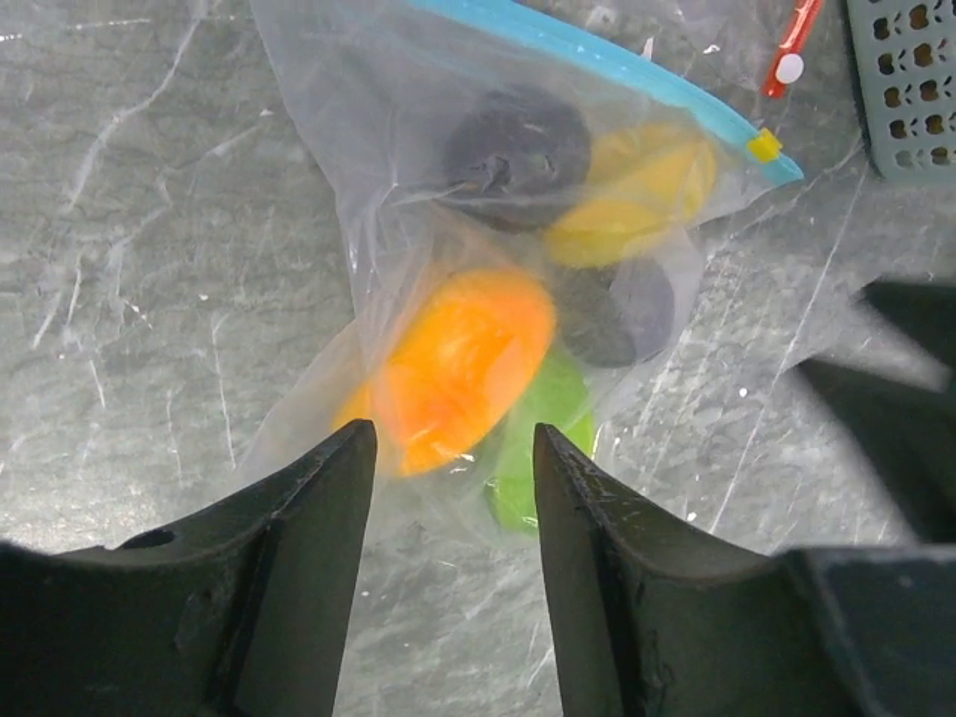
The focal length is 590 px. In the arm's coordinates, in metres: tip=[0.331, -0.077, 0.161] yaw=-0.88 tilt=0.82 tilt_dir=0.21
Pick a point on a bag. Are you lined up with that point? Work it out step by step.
Bag: pixel (523, 171)
Going straight down, the gripper lands at: (344, 355)
Gap right in the picture ≈ 0.096 m
Gap up in the picture ≈ 0.092 m
Picture right, in the arm's axes = (cos(yaw), sin(yaw)) = (cos(-0.88), sin(-0.88)) = (0.637, -0.771)
Picture up, in the arm's axes = (-sin(yaw), cos(yaw)) = (0.771, 0.637)
Move = gap right * picture right + gap up * picture up = 0.096 * (0.637, -0.771) + 0.092 * (0.771, 0.637) = (0.132, -0.015) m
Goal = tip + move = (0.331, -0.077) + (0.132, -0.015) = (0.463, -0.092) m
Length of the move = sqrt(0.132^2 + (-0.015)^2) = 0.133 m
Lined up (within 0.02 m)? 0.133 >= 0.02, so no
